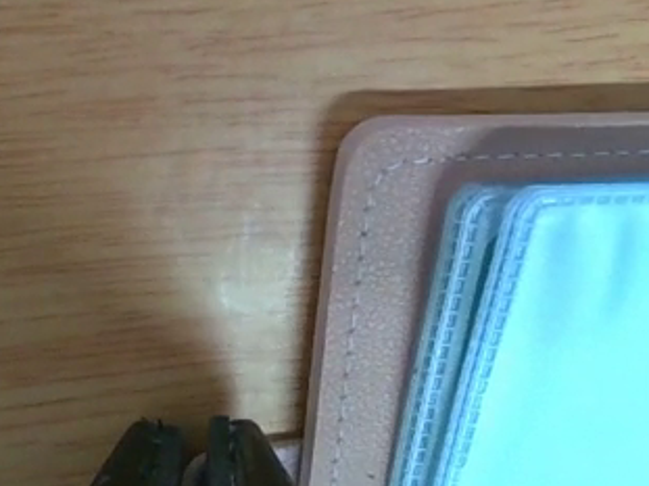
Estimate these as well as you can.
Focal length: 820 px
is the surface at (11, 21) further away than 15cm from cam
No
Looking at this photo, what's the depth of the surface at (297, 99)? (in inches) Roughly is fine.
3in
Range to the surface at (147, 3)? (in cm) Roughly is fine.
7cm
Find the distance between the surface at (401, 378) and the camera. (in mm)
101mm
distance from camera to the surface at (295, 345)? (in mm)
97mm
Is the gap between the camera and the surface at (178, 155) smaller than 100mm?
Yes
